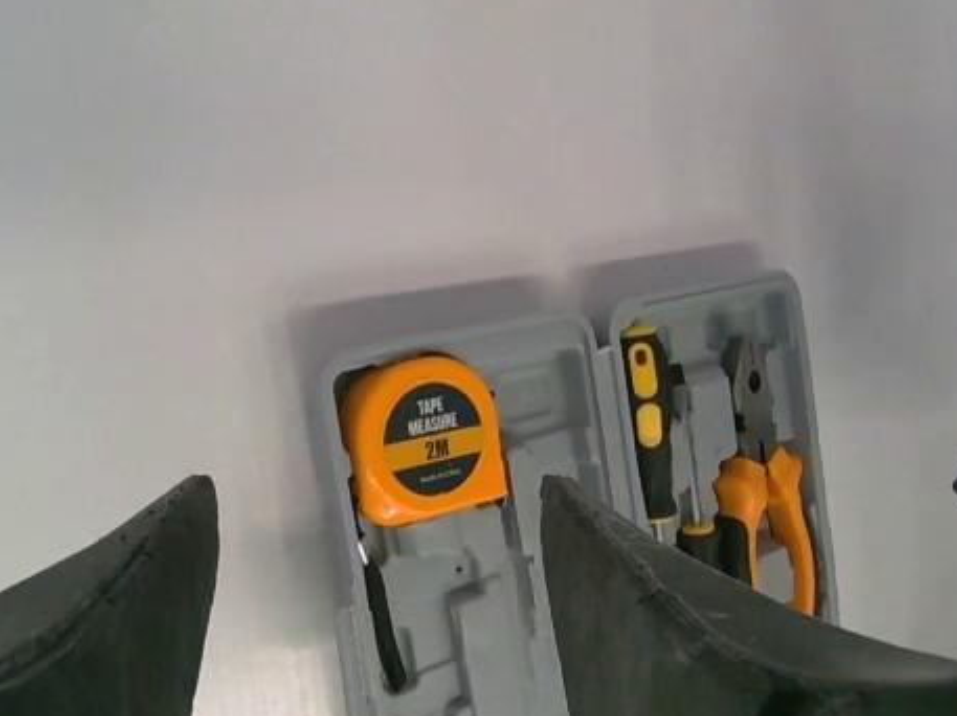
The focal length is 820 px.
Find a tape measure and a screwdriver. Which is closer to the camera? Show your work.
Tape measure: at (417, 415), depth: about 28.8 cm
Screwdriver: at (641, 346), depth: about 33.8 cm
Compare the depths: 28.8 < 33.8
Closer: tape measure
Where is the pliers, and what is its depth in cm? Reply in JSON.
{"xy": [757, 486], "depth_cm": 37.0}
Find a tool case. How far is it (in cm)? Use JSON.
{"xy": [459, 572], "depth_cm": 31.5}
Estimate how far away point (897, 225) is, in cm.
45.6
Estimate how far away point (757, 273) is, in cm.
37.2
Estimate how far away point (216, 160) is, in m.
0.28
